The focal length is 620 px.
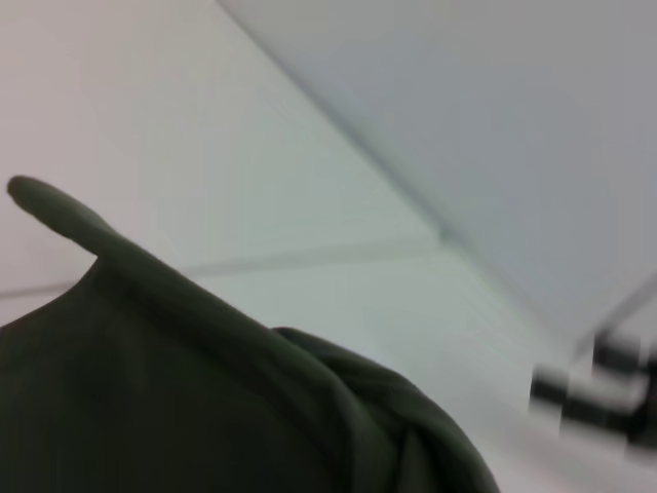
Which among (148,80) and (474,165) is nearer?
(148,80)

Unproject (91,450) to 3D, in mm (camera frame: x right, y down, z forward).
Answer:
(-101, 88, 278)

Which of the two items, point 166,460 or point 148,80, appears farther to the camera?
point 148,80

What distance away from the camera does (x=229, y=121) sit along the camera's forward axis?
0.610 metres

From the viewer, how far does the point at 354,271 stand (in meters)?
0.518

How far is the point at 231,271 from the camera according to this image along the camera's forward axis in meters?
0.431

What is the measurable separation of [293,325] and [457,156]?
39.0 cm

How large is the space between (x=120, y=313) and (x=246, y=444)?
100mm

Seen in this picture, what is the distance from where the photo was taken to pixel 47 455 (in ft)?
0.874

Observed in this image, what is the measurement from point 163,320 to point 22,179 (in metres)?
0.133

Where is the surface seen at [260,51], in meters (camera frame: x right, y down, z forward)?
(-0.080, -0.259, 0.818)

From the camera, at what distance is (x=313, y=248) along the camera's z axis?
1.687 feet

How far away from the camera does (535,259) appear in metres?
0.692

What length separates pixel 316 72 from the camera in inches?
32.79

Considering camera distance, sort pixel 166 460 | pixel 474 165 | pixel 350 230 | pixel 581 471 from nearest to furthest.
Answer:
pixel 166 460
pixel 581 471
pixel 350 230
pixel 474 165

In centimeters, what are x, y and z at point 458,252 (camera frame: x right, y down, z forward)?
(14.4, 0.2, 66.0)

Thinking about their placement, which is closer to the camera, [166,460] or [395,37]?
[166,460]

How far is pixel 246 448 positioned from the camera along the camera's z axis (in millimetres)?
313

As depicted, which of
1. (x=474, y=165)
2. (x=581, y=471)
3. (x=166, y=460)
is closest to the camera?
(x=166, y=460)

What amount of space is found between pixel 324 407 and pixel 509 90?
480 millimetres

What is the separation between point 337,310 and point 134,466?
0.692ft

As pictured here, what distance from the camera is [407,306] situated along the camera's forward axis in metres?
0.518

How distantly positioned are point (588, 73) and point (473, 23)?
140mm
